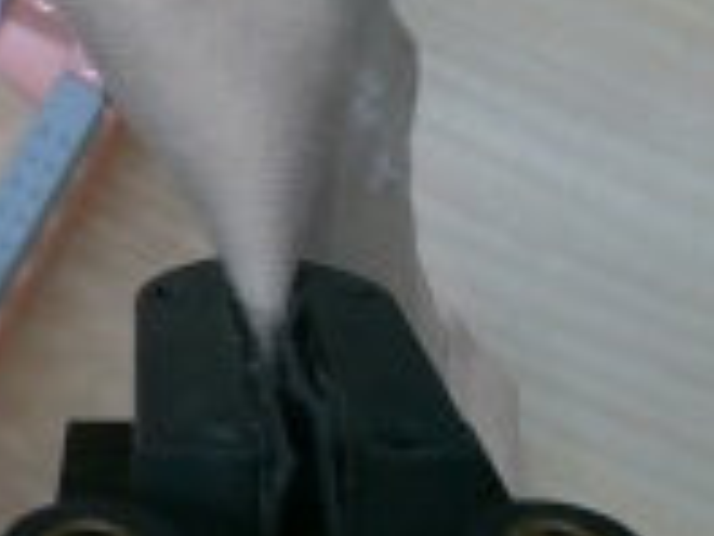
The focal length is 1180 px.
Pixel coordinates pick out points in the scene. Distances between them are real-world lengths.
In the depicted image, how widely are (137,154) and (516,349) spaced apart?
0.11 m

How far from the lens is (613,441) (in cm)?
30.5

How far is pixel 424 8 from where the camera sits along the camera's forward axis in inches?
12.99

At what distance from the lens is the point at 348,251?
13.6 cm

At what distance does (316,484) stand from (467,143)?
24.5cm

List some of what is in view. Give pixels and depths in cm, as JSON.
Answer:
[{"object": "beige sock", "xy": [213, 18], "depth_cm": 10.3}]

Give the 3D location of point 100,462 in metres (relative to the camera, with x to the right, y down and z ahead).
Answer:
(-0.020, 0.015, 0.090)

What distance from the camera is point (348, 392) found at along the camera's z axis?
3.36 inches

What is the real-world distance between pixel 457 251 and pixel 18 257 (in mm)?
128

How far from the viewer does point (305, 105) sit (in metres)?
0.11

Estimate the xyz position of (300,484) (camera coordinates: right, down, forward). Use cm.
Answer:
(-0.4, 1.6, 8.7)

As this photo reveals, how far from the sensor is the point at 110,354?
29.9 cm

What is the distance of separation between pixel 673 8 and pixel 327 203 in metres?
0.24

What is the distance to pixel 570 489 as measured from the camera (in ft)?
0.99

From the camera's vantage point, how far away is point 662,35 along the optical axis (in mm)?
333
